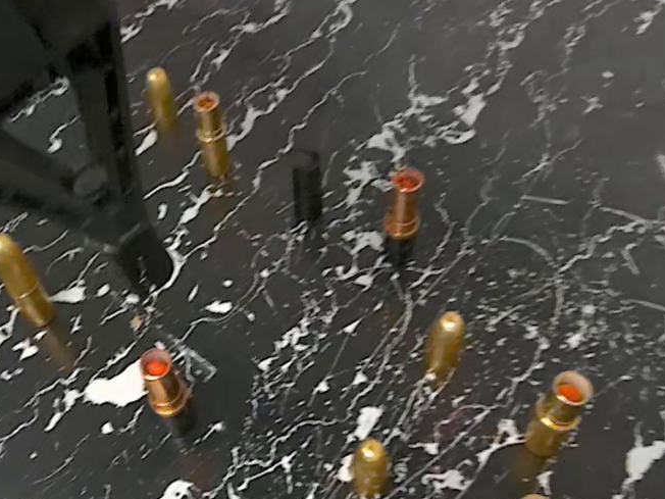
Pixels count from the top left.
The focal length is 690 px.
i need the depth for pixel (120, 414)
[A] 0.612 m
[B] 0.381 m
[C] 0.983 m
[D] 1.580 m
B
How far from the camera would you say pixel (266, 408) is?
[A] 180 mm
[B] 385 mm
B
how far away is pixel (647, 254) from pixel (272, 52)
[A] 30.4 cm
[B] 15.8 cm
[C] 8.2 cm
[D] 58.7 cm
A
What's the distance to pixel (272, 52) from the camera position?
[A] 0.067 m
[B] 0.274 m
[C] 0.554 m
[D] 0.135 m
C
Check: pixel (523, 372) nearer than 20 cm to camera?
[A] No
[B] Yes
A
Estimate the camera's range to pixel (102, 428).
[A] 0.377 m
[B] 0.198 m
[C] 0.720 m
A
